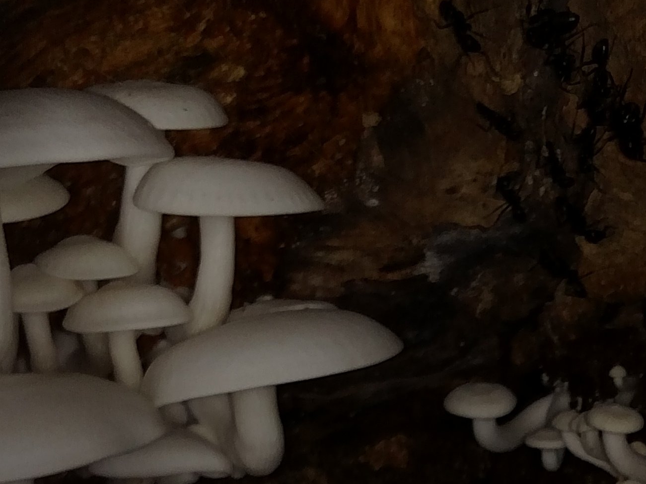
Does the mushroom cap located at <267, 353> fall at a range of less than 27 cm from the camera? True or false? False.
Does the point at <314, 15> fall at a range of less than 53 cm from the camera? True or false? True.
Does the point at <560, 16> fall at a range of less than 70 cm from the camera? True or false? True.
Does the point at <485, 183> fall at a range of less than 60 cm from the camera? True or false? True.
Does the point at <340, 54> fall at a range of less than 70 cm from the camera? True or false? True.
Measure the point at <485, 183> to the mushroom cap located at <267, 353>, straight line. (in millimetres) 54 mm.
